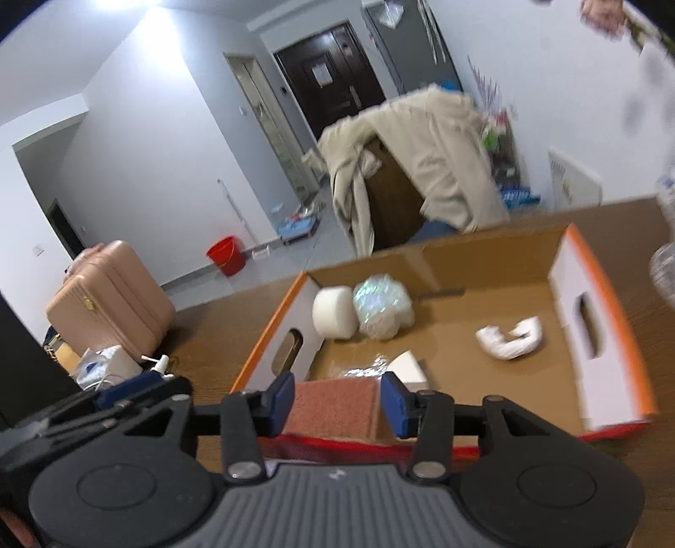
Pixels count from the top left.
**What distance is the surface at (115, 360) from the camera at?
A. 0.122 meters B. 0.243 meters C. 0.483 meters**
C

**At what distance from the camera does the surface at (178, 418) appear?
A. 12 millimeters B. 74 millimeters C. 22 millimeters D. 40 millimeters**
B

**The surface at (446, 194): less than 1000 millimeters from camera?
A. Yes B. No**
A

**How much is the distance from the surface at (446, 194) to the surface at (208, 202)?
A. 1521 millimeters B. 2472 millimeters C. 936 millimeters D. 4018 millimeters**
B

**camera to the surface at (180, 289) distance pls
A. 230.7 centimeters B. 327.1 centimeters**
B

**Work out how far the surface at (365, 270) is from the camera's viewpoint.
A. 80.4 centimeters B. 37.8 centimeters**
B

